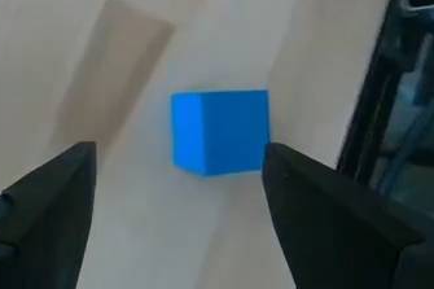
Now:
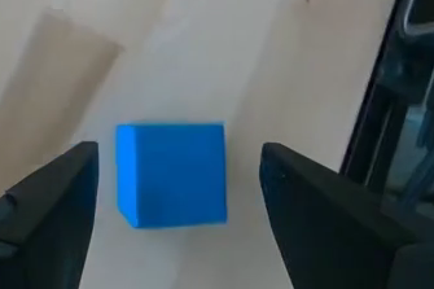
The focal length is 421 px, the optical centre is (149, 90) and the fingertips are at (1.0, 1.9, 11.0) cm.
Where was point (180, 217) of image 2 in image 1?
[231, 166]
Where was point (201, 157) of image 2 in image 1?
[247, 118]
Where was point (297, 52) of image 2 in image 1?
[315, 30]
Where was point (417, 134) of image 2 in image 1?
[413, 94]
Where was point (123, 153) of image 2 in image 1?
[180, 117]
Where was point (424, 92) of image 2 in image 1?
[416, 61]
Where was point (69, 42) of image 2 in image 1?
[131, 22]
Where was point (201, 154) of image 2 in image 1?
[247, 116]
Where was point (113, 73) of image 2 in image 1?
[168, 48]
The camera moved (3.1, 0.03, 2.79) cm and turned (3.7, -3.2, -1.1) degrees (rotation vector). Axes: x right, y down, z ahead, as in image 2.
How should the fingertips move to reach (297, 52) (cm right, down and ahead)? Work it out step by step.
Same point in image 1: (315, 30)
Lens distortion: small
Corrected for the turn = (315, 30) rotated by (-3.7, 3.2, 1.1) degrees = (342, 60)
Shift in x = 342 - 297 = 45 px
Pixels from centre = 342 - 149 = 193 px
Depth = (focal length * move right - pixels from centre * move ahead) / shift = (421 * 3.1 - 193 * 2.79) / 45 = (1305.1 - 538.47) / 45 = 766.63 / 45 = 17.0 cm
Right of the camera = (x - centre x) * depth / focal length = (297 - 149) * 17.0 / 421 = 6.0 cm
Down from the camera = (y - centre y) * depth / focal length = (52 - 90) * 17.0 / 421 = -1.5 cm
From the fingertips = (right, down, depth) - fingertips = (6.0, -1.5, 17.0) - (1.0, 1.9, 11.0) = (5.0, -3.4, 6.0) cm
Between the fingers? no
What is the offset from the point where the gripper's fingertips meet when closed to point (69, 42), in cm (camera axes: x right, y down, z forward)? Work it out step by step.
Same point in image 1: (131, 22)
Lens distortion: small
Corrected for the turn = (131, 22) rotated by (-3.7, 3.2, 1.1) degrees = (156, 50)
Shift in x = 156 - 69 = 87 px
Pixels from centre = 156 - 149 = 7 px
Depth = (focal length * move right - pixels from centre * move ahead) / shift = (421 * 3.1 - 7 * 2.79) / 87 = (1305.1 - 19.53) / 87 = 1285.57 / 87 = 14.8 cm
Right of the camera = (x - centre x) * depth / focal length = (69 - 149) * 14.8 / 421 = -2.8 cm
Down from the camera = (y - centre y) * depth / focal length = (42 - 90) * 14.8 / 421 = -1.7 cm
From the fingertips = (right, down, depth) - fingertips = (-2.8, -1.7, 14.8) - (1.0, 1.9, 11.0) = (-3.8, -3.6, 3.8) cm
Between the fingers? no
